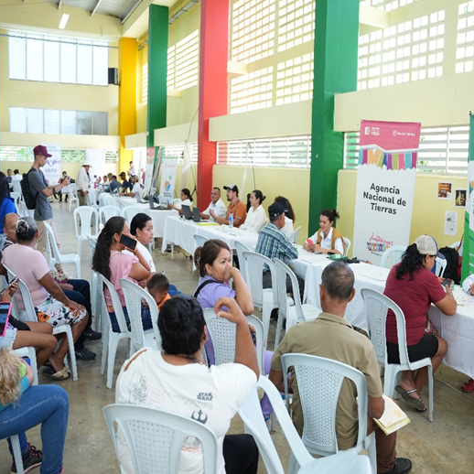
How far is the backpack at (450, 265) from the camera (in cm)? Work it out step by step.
Edge pixels: (449, 247), (455, 283)
Physical size: about 35.2 cm
Apparent size = sqrt((455 - 449)^2 + (283 - 247)^2) = 36 px
Focal length: about 510 px
Distance = focal length * physical size / apparent size = 510 * 35.2 / 36 = 498.7 cm
